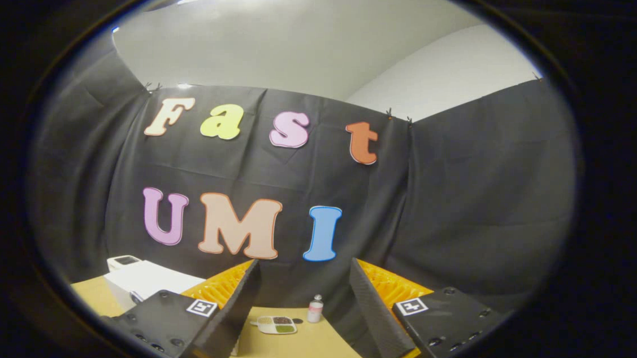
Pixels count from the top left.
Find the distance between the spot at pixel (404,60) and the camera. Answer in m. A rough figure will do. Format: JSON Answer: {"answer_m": 1.5}
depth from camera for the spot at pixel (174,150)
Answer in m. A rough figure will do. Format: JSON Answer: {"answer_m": 0.7}
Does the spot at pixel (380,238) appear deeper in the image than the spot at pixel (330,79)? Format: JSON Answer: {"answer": false}
